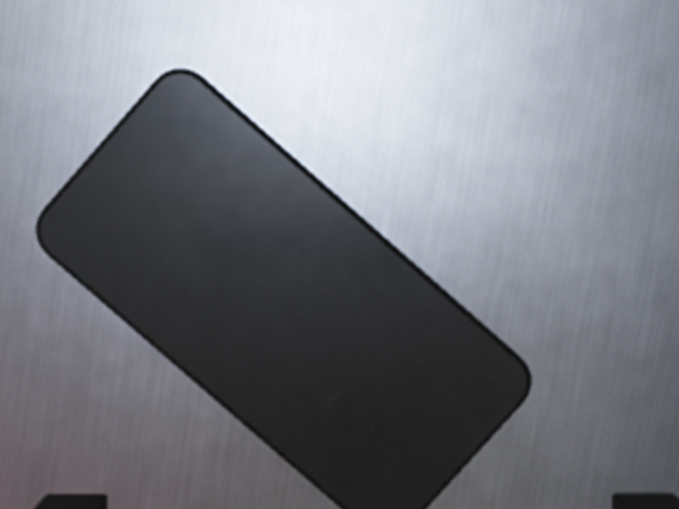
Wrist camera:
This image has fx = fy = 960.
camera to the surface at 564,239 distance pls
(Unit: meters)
around 0.30 m
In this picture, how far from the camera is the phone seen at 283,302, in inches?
around 12 in
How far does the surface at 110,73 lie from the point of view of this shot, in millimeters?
around 293 mm
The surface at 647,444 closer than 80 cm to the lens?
yes
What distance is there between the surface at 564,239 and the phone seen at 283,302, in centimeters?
around 9 cm
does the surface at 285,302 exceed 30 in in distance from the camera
no
